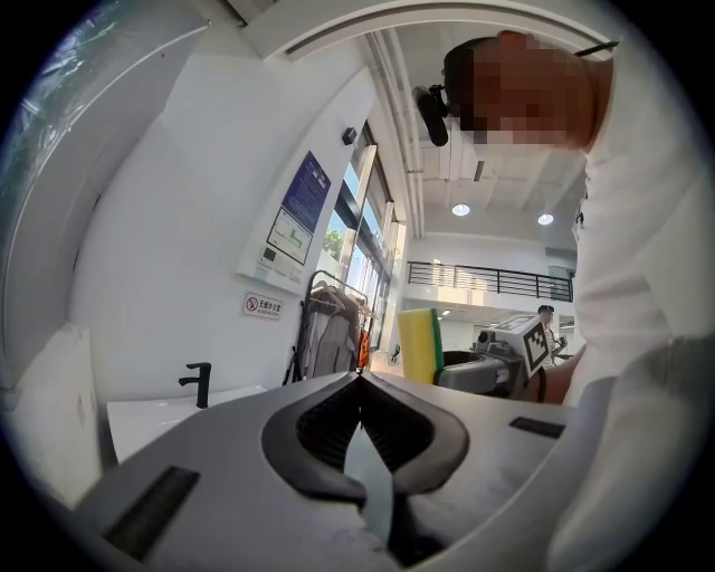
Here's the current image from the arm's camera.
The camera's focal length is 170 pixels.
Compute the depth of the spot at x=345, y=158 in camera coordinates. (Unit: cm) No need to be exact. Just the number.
130

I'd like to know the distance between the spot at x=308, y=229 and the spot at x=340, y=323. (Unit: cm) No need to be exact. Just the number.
70

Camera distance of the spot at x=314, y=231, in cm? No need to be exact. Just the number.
108

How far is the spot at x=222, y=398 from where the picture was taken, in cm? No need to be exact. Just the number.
53

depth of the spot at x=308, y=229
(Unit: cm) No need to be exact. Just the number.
103

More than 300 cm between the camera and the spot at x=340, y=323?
nope

